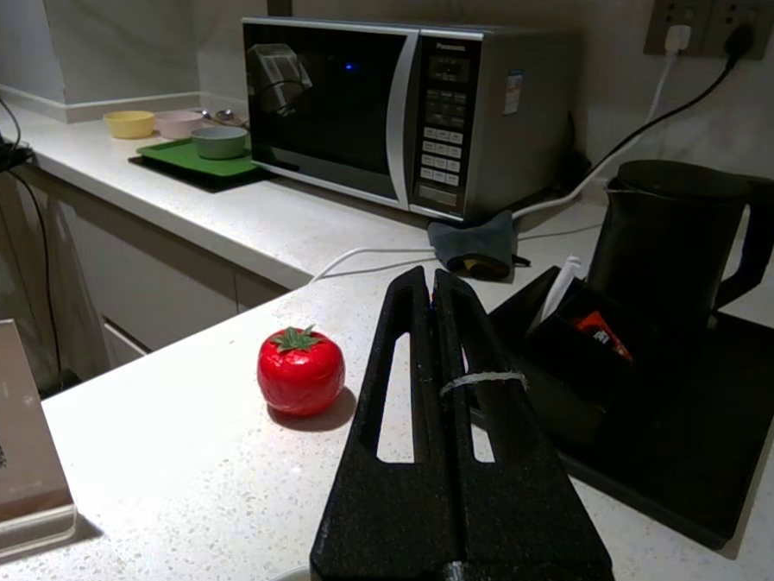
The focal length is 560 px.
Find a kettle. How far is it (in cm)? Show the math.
Pixel: (677, 201)
Edge pixels: (666, 330), (702, 166)
Size in pixels = sqrt((702 - 666)**2 + (330 - 166)**2) = 168 px
Actual size ~ 16.1 cm
Distance from the camera = focal length * actual size / size in pixels = 560 * 16.1 / 168 = 53.7 cm
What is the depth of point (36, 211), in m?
1.398
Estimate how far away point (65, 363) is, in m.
1.782
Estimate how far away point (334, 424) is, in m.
0.492
